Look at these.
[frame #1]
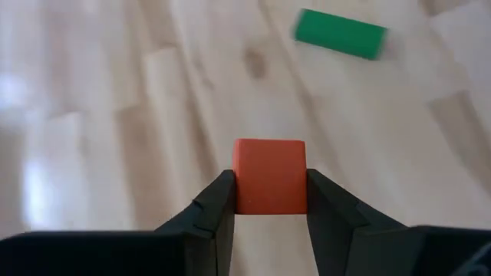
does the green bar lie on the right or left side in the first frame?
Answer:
Right
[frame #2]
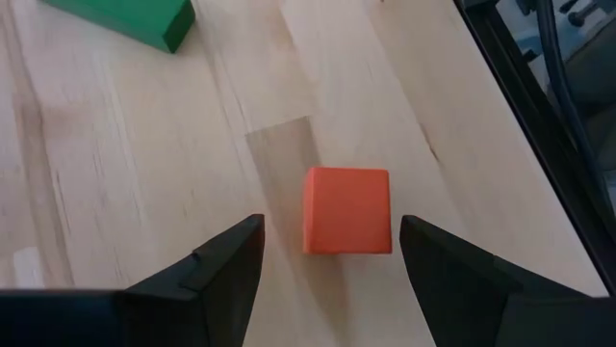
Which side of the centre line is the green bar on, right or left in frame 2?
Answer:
Left
